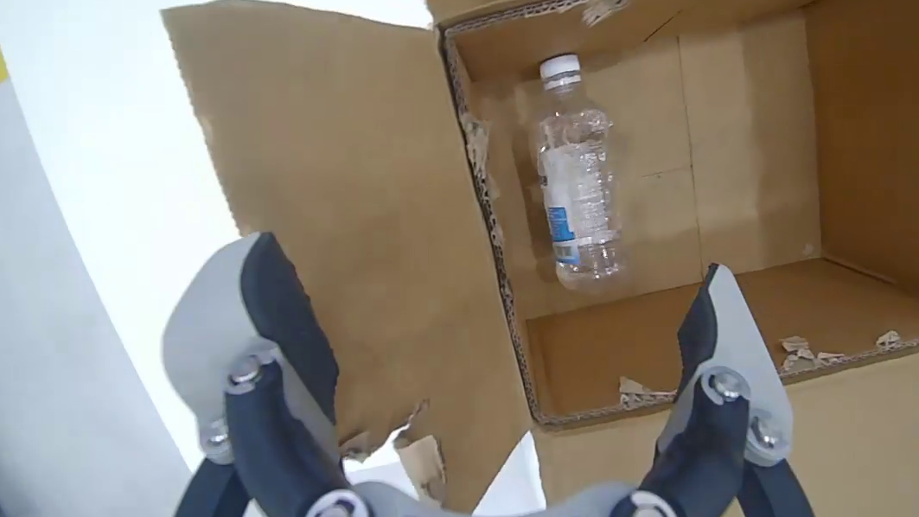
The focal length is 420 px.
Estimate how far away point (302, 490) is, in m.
0.064
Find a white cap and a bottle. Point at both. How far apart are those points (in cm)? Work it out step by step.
White cap: pixel (558, 64), depth ≈ 30.7 cm
Bottle: pixel (570, 134), depth ≈ 31.7 cm
Difference in the image plane ≈ 5.1 cm
Depth difference = 31.7 - 30.7 = 1.0 cm
Straight-line distance = sqrt(difference in the image plane^2 + depth difference^2) = sqrt(5.1^2 + 1.0^2) = 5.2 cm
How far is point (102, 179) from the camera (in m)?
0.379
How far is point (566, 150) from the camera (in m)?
0.317
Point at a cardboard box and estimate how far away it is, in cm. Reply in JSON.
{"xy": [816, 45], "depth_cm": 33.0}
